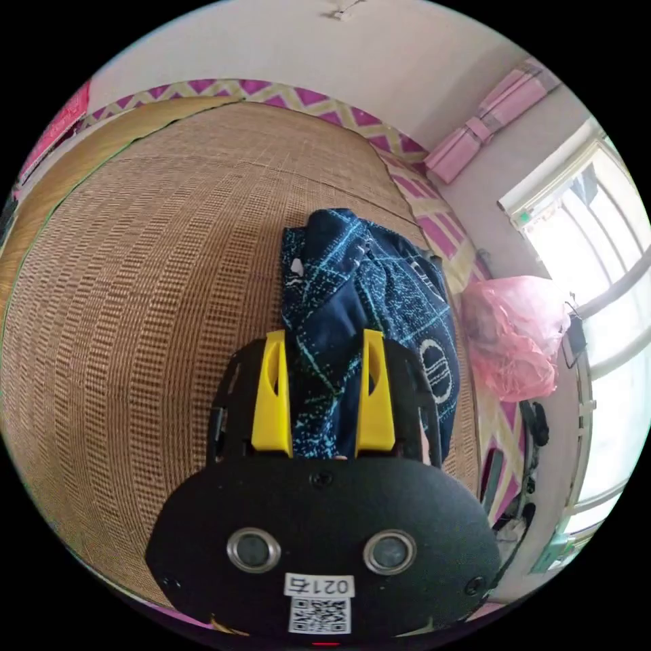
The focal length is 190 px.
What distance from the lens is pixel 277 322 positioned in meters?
0.296
